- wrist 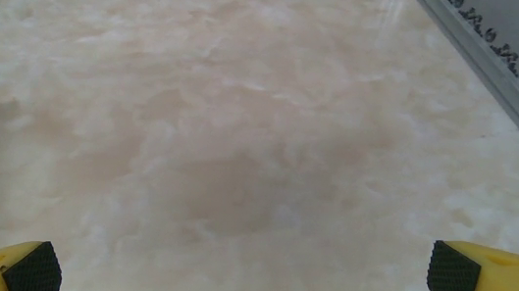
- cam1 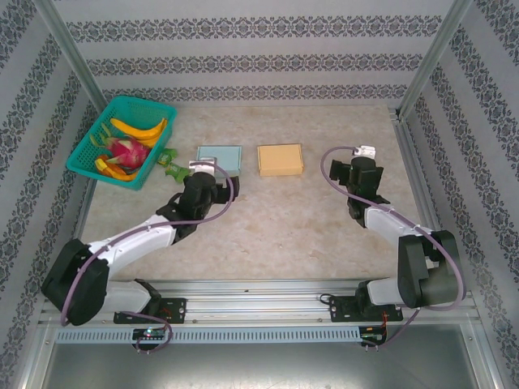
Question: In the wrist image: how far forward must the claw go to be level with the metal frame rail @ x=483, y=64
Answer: Around 27.5 cm

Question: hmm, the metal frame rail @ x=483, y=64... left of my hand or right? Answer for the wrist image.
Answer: Right

